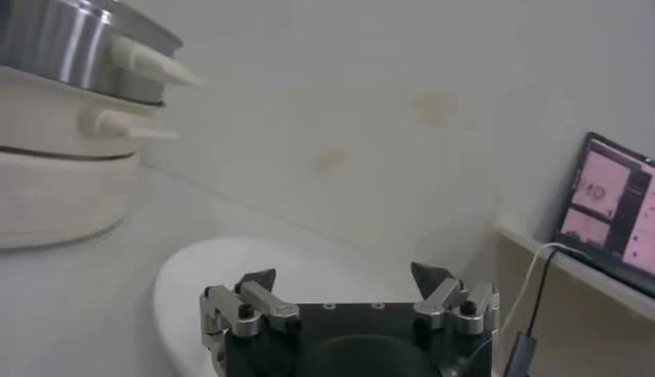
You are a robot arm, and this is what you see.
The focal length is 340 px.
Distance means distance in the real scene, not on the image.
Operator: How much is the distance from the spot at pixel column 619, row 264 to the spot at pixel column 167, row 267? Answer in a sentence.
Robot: Measured point to point, the spot at pixel column 619, row 264 and the spot at pixel column 167, row 267 are 88.0 cm apart.
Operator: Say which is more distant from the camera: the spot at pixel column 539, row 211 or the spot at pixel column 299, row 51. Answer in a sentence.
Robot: Of the spot at pixel column 539, row 211 and the spot at pixel column 299, row 51, the more remote from the camera is the spot at pixel column 539, row 211.
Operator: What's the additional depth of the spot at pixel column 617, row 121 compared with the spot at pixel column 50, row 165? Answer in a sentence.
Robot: The front-to-back separation from the spot at pixel column 50, row 165 back to the spot at pixel column 617, row 121 is 45.0 cm.
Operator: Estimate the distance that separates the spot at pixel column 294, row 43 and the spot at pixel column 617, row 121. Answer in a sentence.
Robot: The distance separating the spot at pixel column 294, row 43 and the spot at pixel column 617, row 121 is roughly 70.5 cm.
